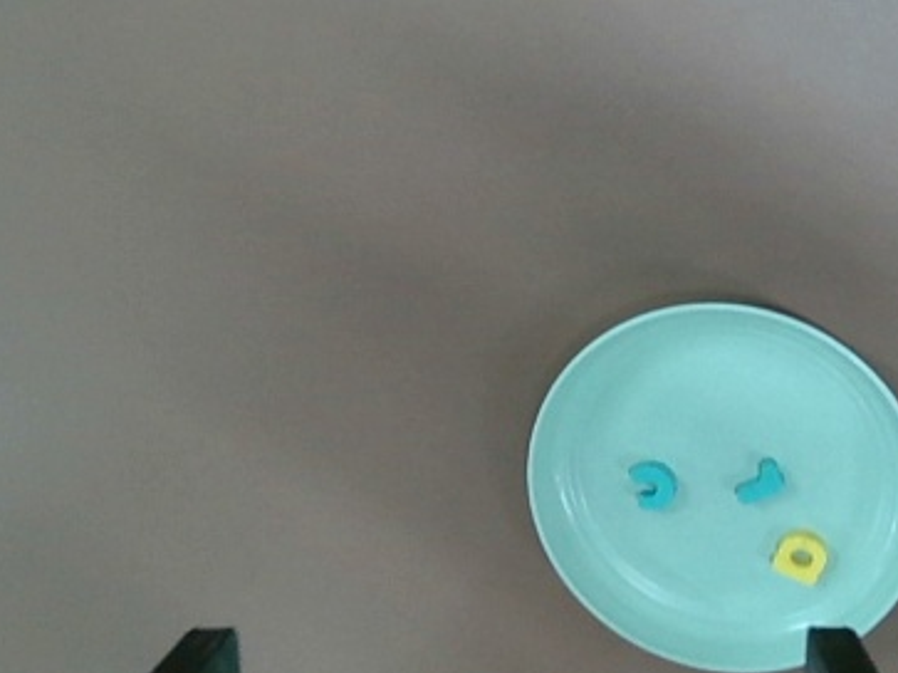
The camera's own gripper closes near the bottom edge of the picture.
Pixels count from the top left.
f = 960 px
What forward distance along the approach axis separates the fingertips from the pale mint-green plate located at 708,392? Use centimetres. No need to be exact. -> 32
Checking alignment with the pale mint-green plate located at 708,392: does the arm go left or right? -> right
